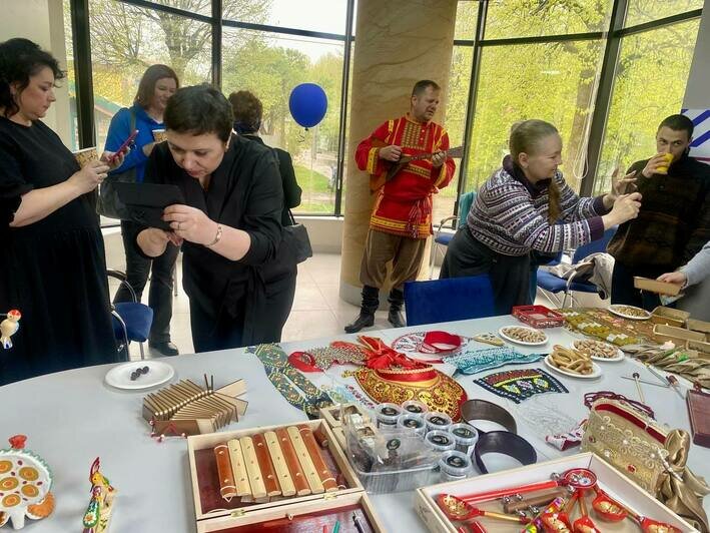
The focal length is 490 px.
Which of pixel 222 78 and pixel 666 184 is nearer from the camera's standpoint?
pixel 666 184

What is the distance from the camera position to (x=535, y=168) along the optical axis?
216 cm

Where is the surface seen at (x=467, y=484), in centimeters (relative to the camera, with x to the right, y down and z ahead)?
(23, 44, 99)

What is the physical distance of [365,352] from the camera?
64.4 inches

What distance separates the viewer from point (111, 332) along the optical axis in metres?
2.00

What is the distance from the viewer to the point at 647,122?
13.9ft

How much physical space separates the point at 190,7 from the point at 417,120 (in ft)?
10.0

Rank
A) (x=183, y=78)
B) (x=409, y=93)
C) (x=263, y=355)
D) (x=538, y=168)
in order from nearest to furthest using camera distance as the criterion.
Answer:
(x=263, y=355), (x=538, y=168), (x=409, y=93), (x=183, y=78)

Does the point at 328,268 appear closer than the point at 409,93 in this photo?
No

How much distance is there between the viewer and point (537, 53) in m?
5.09

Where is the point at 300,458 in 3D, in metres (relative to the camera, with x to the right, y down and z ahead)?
(-0.12, 0.41, 1.05)

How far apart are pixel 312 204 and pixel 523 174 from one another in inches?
167

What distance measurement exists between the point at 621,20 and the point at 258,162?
14.2 ft

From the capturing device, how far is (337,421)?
1181 millimetres

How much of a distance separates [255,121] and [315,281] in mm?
2416

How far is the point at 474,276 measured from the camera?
238 cm

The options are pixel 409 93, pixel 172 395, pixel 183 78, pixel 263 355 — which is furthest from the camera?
pixel 183 78

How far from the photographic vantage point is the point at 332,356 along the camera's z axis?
1592 mm

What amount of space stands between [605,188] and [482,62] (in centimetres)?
204

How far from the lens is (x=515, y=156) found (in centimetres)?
223

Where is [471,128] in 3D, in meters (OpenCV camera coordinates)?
(1.37, -1.63, 5.80)

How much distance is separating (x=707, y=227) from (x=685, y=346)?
0.84 metres

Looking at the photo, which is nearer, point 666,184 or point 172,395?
point 172,395
